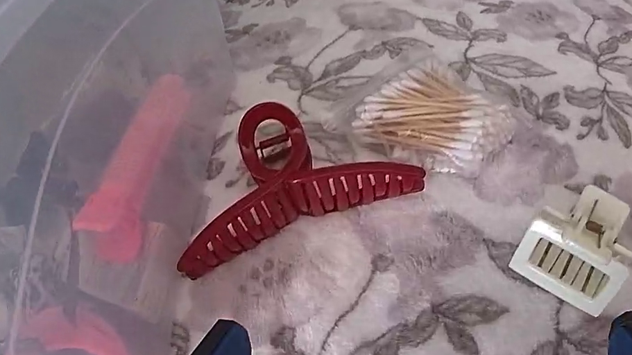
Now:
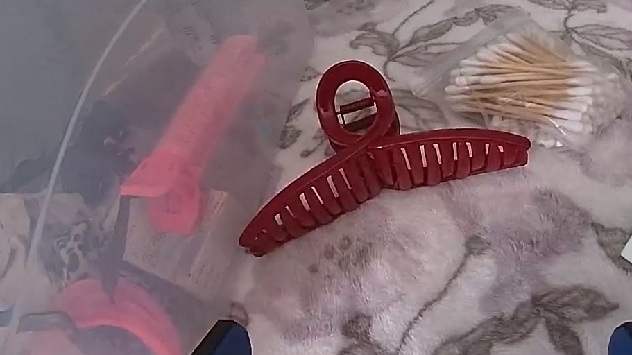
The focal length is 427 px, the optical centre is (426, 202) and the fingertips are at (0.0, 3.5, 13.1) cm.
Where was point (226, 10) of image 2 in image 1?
[154, 46]
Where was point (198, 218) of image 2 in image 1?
[140, 248]
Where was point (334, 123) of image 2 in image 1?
[255, 159]
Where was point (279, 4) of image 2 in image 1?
[203, 41]
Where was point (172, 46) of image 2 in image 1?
[108, 85]
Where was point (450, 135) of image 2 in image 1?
[354, 169]
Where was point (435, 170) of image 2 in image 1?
[343, 198]
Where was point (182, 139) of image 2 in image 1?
[123, 176]
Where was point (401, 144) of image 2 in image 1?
[312, 178]
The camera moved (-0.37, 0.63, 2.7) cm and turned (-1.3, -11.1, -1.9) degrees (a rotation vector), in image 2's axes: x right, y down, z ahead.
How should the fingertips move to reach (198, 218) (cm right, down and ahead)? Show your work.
Match in image 1: (140, 248)
Lens distortion: too large to triangulate
Depth by eye ≈ 14.6 cm
Right of the camera ≈ -8.7 cm
Down from the camera ≈ 0.6 cm
From the fingertips = (right, down, depth) − fingertips = (-8.7, 0.6, 14.6) − (0.0, 3.5, 13.1) = (-8.7, -2.9, 1.5) cm
Between the fingers? no
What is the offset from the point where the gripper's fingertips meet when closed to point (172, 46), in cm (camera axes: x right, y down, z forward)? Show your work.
Match in image 1: (108, 85)
Lens distortion: too large to triangulate
Depth by eye ≈ 11.3 cm
Right of the camera ≈ -8.2 cm
Down from the camera ≈ -5.0 cm
From the fingertips = (right, down, depth) − fingertips = (-8.2, -5.0, 11.3) − (0.0, 3.5, 13.1) = (-8.2, -8.5, -1.8) cm
Between the fingers? no
